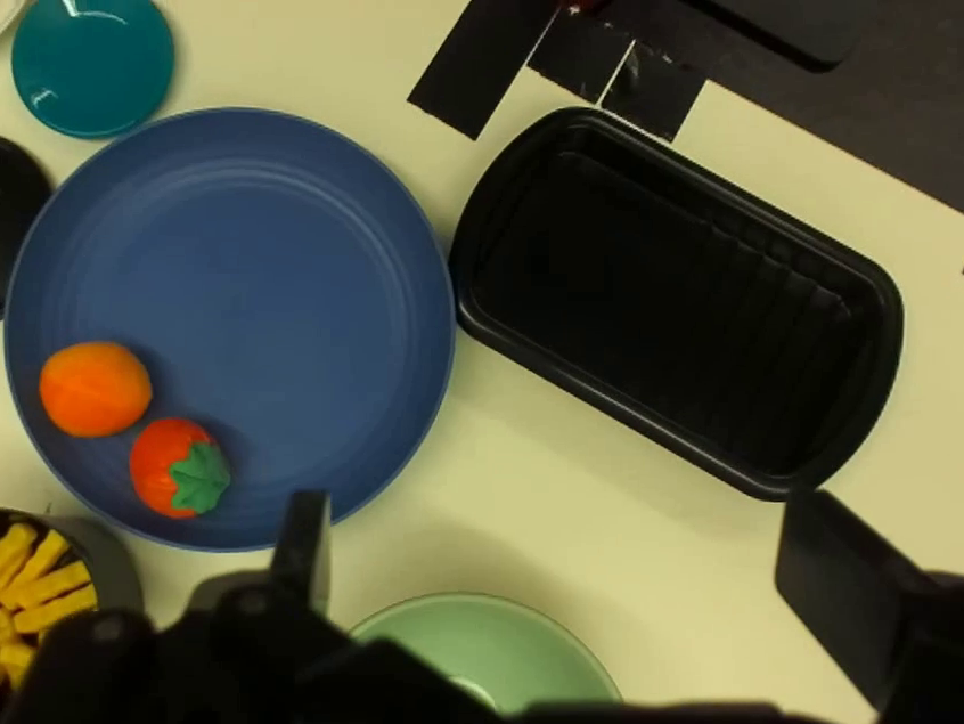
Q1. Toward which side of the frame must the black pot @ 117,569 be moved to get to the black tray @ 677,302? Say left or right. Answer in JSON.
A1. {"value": "right"}

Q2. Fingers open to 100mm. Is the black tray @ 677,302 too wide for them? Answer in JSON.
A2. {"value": true}

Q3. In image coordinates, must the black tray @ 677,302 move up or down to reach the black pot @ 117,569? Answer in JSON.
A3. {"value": "down"}

